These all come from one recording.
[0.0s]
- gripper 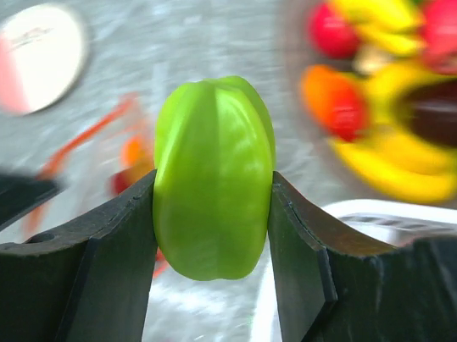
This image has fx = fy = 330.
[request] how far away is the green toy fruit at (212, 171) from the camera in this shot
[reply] 127 mm.
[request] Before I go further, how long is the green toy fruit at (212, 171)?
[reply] 83 mm.
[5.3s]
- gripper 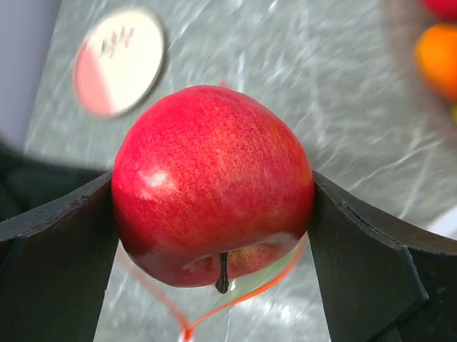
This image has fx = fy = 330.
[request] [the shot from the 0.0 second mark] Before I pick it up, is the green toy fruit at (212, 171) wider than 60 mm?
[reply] No.
